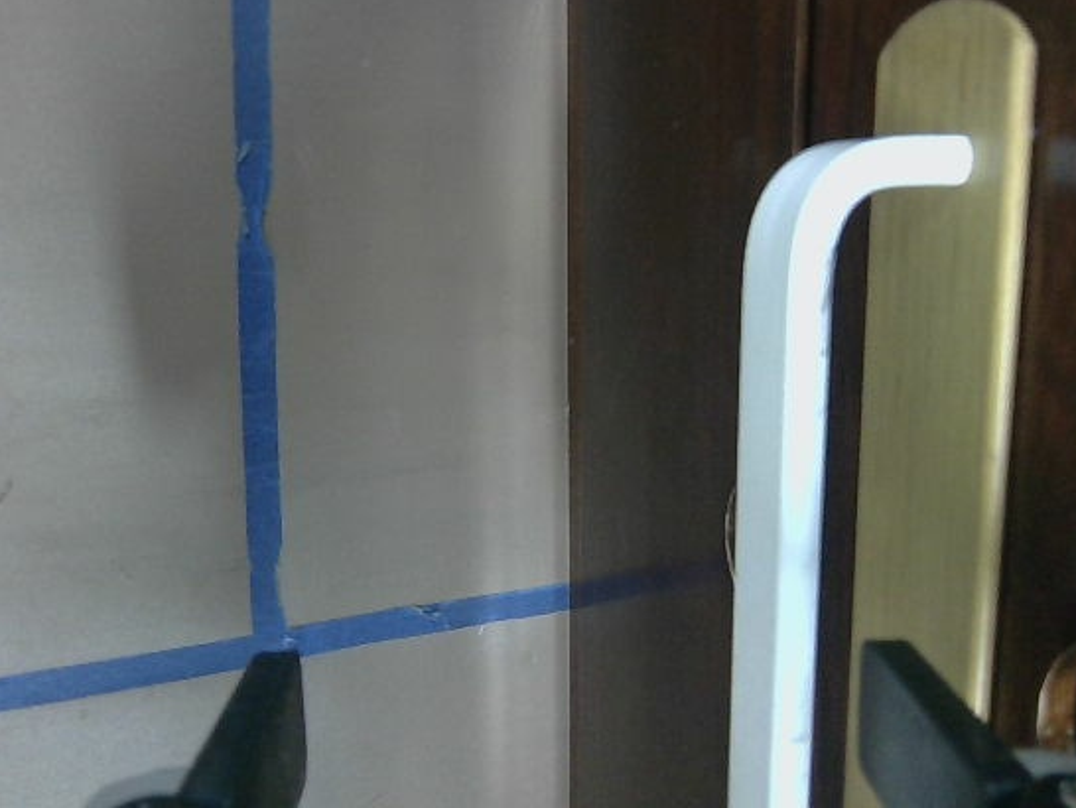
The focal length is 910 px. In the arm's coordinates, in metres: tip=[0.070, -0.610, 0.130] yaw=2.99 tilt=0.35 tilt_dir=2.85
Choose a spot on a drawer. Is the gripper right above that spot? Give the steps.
Drawer: pixel (1069, 160)
Where the gripper would land: (402, 465)
Gap right in the picture ≈ 0.058 m
Gap up in the picture ≈ 0.087 m
Picture right, in the arm's axes = (cos(yaw), sin(yaw)) = (cos(2.99), sin(2.99)) = (-0.989, 0.151)
Picture up, in the arm's axes = (-sin(yaw), cos(yaw)) = (-0.151, -0.989)
Move = gap right * picture right + gap up * picture up = 0.058 * (-0.989, 0.151) + 0.087 * (-0.151, -0.989) = (-0.070, -0.077) m
New position = tip + move = (0.070, -0.610) + (-0.070, -0.077) = (0.000, -0.687) m
Distance to move = sqrt((-0.070)^2 + (-0.077)^2) = 0.104 m
Lined up (within 0.02 m)? 0.104 >= 0.02, so no
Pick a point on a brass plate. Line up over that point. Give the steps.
Brass plate: pixel (954, 316)
Where the gripper would land: (402, 465)
Gap right in the picture ≈ 0.050 m
Gap up in the picture ≈ 0.063 m
Picture right, in the arm's axes = (cos(yaw), sin(yaw)) = (cos(2.99), sin(2.99)) = (-0.989, 0.151)
Picture up, in the arm's axes = (-sin(yaw), cos(yaw)) = (-0.151, -0.989)
Move = gap right * picture right + gap up * picture up = 0.050 * (-0.989, 0.151) + 0.063 * (-0.151, -0.989) = (-0.059, -0.055) m
New position = tip + move = (0.070, -0.610) + (-0.059, -0.055) = (0.011, -0.665) m
Distance to move = sqrt((-0.059)^2 + (-0.055)^2) = 0.081 m
Lined up already (within 0.02 m)? 0.081 >= 0.02, so no
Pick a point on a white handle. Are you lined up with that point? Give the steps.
White handle: pixel (785, 452)
Where the gripper would land: (402, 465)
Gap right in the picture ≈ 0.024 m
Gap up in the picture ≈ 0.043 m
Picture right, in the arm's axes = (cos(yaw), sin(yaw)) = (cos(2.99), sin(2.99)) = (-0.989, 0.151)
Picture up, in the arm's axes = (-sin(yaw), cos(yaw)) = (-0.151, -0.989)
Move = gap right * picture right + gap up * picture up = 0.024 * (-0.989, 0.151) + 0.043 * (-0.151, -0.989) = (-0.030, -0.039) m
New position = tip + move = (0.070, -0.610) + (-0.030, -0.039) = (0.040, -0.649) m
Distance to move = sqrt((-0.030)^2 + (-0.039)^2) = 0.049 m
Lined up (within 0.02 m)? 0.049 >= 0.02, so no
